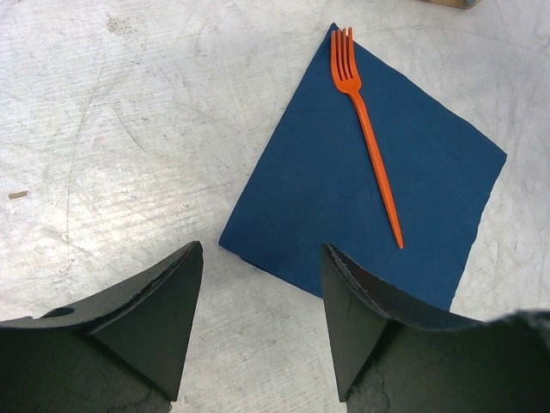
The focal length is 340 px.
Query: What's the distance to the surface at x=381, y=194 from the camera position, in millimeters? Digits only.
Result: 273
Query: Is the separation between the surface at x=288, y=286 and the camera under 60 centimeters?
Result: Yes.
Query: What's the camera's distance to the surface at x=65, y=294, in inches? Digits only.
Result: 8.4
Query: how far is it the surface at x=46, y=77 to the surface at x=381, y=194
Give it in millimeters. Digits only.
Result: 252
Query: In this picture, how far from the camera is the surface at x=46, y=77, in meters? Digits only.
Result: 0.217
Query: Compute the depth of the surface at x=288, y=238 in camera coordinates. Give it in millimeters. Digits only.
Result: 252
